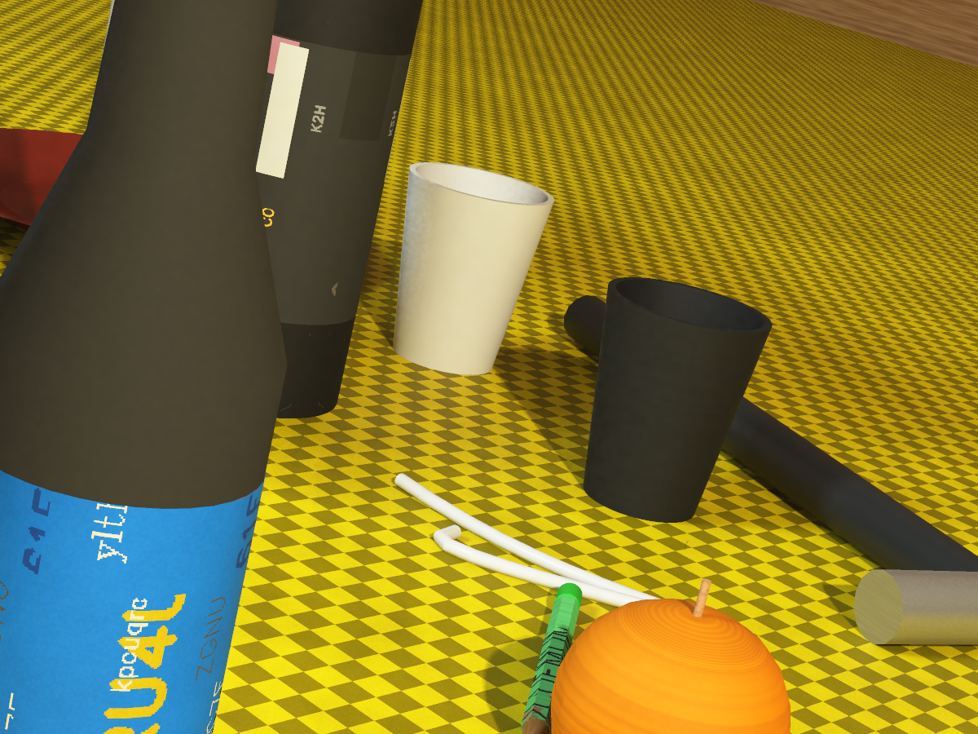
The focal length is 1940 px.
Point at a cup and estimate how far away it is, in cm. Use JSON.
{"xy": [463, 263], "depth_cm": 86.8}
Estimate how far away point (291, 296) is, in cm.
76.0
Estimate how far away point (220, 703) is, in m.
0.538
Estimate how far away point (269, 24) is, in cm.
35.8
